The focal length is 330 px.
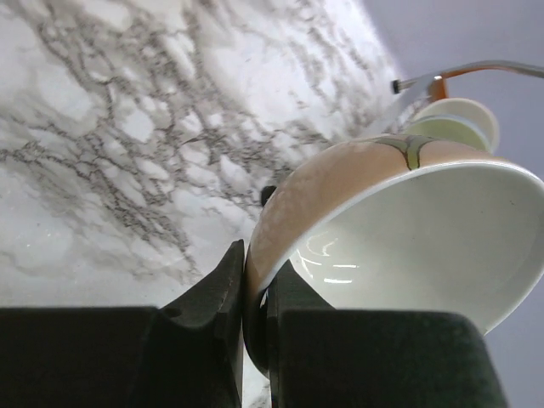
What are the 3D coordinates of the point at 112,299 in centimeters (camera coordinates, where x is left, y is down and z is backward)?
(10.1, 5.7, -20.7)

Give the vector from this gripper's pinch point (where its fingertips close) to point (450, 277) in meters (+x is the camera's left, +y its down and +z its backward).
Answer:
(-0.090, 0.014, -0.009)

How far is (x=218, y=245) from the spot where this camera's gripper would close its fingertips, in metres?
0.128

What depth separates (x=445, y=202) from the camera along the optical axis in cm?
14.3

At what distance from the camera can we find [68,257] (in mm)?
189

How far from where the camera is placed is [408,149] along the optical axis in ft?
0.333

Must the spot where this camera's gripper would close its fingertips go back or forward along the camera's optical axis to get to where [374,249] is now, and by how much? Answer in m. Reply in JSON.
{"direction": "forward", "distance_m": 0.021}

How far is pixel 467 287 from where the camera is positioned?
0.153 metres

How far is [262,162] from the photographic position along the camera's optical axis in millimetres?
314

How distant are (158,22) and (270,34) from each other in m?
0.128

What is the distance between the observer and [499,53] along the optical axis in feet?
1.738

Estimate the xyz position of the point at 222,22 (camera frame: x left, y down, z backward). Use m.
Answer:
(0.045, -0.159, -0.283)

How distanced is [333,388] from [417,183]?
13.0 cm

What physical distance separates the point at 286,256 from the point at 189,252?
17.1cm

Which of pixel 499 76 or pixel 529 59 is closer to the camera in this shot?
pixel 529 59

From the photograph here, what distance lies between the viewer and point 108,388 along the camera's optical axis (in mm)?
29

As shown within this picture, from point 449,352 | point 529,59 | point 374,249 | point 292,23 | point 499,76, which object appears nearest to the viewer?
point 449,352

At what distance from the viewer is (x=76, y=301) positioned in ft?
0.627

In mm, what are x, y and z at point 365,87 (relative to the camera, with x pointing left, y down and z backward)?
(-134, -178, -487)

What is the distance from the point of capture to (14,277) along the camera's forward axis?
17.0cm

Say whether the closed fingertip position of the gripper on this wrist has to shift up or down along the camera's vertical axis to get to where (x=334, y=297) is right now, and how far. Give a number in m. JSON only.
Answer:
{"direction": "down", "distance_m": 0.026}

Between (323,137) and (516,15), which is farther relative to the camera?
(516,15)

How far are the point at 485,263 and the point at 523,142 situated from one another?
74.2cm

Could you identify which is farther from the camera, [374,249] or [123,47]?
[123,47]

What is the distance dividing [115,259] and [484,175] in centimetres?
20.2

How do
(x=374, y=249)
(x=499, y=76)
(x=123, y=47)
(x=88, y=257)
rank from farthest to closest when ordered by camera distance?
1. (x=499, y=76)
2. (x=123, y=47)
3. (x=88, y=257)
4. (x=374, y=249)

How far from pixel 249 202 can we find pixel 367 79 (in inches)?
12.26
